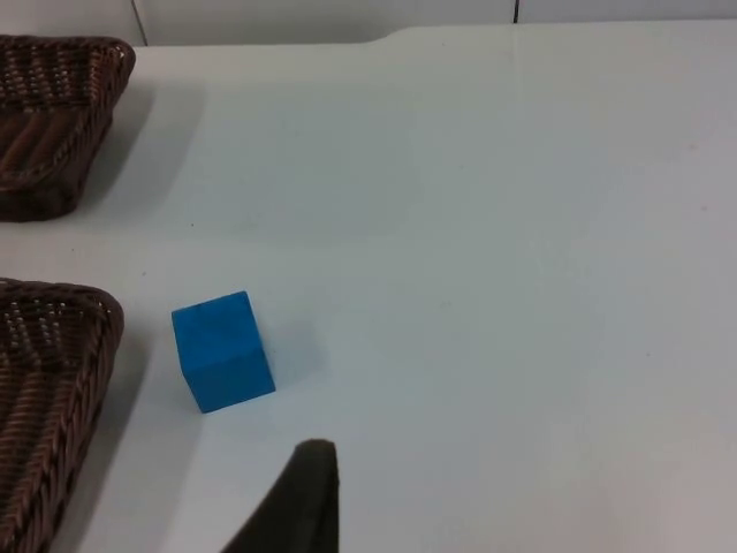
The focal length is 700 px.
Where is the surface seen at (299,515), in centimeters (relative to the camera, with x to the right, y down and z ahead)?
(-0.8, 2.7, 8.8)

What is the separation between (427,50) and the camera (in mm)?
700

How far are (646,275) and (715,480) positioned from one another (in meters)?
0.154

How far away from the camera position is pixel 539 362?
454 millimetres

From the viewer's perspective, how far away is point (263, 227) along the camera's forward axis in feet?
1.812

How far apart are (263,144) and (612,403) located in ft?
1.203

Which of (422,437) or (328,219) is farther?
(328,219)

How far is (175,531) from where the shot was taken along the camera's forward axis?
0.397 meters

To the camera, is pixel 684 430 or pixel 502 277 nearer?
pixel 684 430

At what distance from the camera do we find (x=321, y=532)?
0.084m

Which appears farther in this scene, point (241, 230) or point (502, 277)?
point (241, 230)

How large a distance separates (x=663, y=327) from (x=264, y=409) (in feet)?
0.871

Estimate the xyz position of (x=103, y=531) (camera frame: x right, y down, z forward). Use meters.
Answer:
(-0.149, 0.133, 0.401)

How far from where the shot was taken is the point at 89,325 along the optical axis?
0.427 meters

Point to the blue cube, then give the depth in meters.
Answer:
(223, 353), 0.417 meters

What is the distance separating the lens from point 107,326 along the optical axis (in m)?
0.414

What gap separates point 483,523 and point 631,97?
0.422m

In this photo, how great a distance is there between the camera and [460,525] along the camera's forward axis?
1.272 feet
